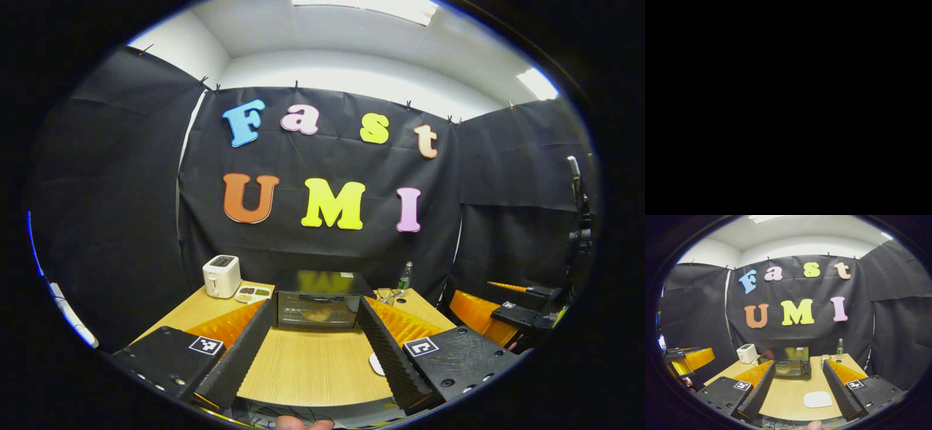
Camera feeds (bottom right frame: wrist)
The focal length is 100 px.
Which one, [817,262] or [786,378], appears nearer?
[786,378]

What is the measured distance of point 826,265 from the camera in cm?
97.6

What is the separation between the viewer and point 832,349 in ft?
3.190

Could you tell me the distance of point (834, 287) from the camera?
0.969 meters

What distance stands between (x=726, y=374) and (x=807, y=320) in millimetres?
1033

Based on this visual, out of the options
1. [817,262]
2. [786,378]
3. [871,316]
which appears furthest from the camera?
[817,262]

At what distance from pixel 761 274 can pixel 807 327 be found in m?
0.943

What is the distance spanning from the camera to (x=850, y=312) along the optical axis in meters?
0.932

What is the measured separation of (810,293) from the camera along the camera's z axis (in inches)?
40.86

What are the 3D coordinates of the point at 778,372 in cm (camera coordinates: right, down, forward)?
(-7.4, 38.2, 56.8)

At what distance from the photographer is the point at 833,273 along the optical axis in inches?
37.80

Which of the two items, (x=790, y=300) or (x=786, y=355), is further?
(x=790, y=300)

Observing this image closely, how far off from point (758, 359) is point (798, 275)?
108.3 cm

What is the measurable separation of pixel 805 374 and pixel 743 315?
100.7 cm

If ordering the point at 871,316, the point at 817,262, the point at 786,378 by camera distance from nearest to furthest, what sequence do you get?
the point at 786,378, the point at 871,316, the point at 817,262

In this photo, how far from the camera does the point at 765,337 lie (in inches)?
42.71

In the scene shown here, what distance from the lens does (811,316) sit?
1034mm

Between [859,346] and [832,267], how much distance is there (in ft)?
3.940

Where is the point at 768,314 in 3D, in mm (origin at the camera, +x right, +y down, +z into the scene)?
(-230, -111, 1084)

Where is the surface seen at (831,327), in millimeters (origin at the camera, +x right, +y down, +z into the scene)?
(465, 64, 973)

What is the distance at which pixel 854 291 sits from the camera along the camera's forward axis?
0.897m

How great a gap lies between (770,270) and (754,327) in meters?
0.841

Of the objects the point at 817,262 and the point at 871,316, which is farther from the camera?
the point at 817,262
